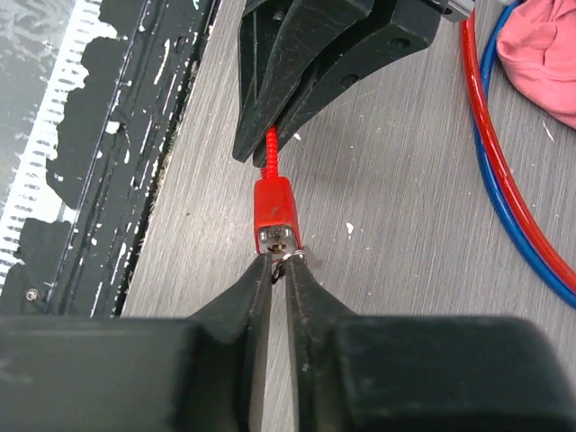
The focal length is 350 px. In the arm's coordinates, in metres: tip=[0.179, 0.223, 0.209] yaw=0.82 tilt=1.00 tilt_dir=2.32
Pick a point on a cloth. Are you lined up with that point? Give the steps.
Cloth: at (536, 40)
Where the gripper would land, going straight down: (278, 262)
Offset right in the image ≈ 0.288 m
Offset up in the image ≈ 0.232 m
Image right, in the arm's axes = (cos(yaw), sin(yaw)) = (cos(0.82), sin(0.82)) = (0.682, 0.731)
Image up, in the arm's axes = (-sin(yaw), cos(yaw)) = (-0.731, 0.682)
Move = offset right * image right + offset up * image up = 0.288 * (0.682, 0.731) + 0.232 * (-0.731, 0.682) = (0.027, 0.369) m
Goal = tip + move = (0.179, 0.223) + (0.027, 0.369) = (0.206, 0.592) m
Length of the move = sqrt(0.027^2 + 0.369^2) = 0.370 m
Lined up (within 0.02 m)? 0.370 >= 0.02, so no
